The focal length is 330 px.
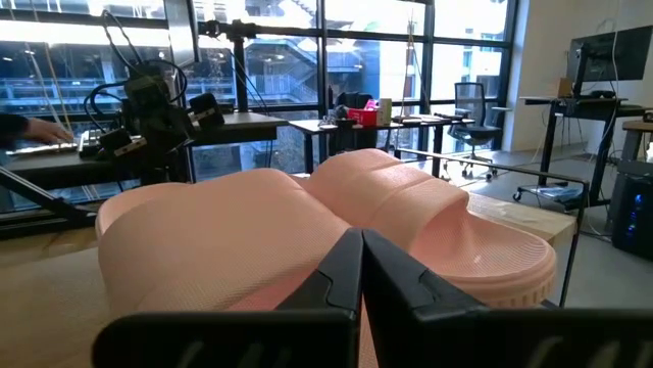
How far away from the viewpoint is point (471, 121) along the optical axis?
11.793ft

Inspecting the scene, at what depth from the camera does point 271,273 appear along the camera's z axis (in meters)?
0.121

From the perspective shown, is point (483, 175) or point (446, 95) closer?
point (483, 175)

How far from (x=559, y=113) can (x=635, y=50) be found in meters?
0.648

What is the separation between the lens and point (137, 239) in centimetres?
14.0

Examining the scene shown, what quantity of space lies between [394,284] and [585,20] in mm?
6171

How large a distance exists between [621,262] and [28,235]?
3.209 meters

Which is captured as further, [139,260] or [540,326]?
[139,260]

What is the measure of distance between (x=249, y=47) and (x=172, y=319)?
3981 mm

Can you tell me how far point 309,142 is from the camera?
2.930 m

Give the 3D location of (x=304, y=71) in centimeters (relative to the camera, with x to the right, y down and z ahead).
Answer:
(-33.3, -133.9, 389.3)

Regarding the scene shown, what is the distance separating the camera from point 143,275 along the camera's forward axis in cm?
12.3

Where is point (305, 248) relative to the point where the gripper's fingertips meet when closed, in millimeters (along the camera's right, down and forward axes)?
(-21, 7, 23)

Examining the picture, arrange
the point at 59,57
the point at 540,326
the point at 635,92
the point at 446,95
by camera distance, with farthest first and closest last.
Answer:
the point at 446,95 → the point at 635,92 → the point at 59,57 → the point at 540,326

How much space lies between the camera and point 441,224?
181mm

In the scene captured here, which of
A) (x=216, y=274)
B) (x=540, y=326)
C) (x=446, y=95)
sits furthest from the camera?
(x=446, y=95)

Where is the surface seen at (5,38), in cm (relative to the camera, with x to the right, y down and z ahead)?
(-271.8, -121.5, 273.4)

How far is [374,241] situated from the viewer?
94 mm

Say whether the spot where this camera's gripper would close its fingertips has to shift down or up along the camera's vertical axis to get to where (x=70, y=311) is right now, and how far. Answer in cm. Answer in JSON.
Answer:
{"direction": "down", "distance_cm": 4.6}

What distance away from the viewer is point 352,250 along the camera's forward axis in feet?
0.282

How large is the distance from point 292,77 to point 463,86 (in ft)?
7.354

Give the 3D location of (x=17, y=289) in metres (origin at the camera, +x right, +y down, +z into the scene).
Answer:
(-0.179, 0.059, 0.186)

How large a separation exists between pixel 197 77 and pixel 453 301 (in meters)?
3.603

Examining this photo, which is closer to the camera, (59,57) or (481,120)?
(59,57)

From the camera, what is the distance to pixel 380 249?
88 millimetres

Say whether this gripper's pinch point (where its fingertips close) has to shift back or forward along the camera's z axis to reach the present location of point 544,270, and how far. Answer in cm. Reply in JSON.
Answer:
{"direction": "forward", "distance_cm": 4.9}

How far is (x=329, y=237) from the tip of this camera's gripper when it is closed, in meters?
0.031
